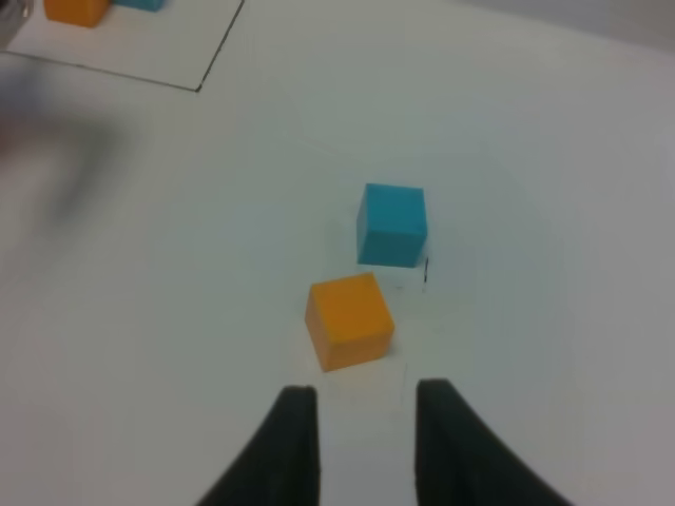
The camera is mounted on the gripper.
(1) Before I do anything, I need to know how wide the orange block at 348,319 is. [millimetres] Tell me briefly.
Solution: 52mm
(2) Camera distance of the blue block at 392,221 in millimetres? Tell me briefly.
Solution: 416mm, roughly.
